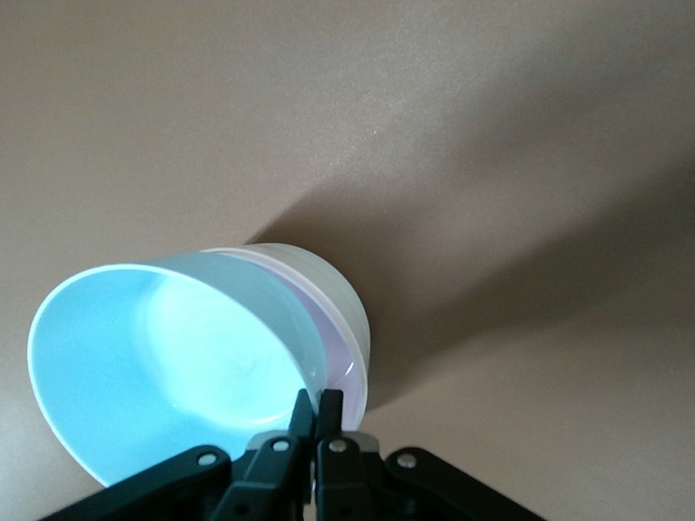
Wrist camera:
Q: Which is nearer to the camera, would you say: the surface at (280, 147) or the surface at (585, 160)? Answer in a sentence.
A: It looks like the surface at (585, 160) is nearer.
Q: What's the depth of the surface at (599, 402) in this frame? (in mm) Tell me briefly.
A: Estimated at 199 mm.
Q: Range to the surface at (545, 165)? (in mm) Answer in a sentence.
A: The depth is 176 mm.
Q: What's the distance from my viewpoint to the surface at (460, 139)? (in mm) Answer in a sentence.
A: The surface at (460, 139) sits about 183 mm away.
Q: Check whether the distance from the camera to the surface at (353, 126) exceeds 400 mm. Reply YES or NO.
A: NO
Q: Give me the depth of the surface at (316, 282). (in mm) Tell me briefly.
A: About 187 mm from the camera.
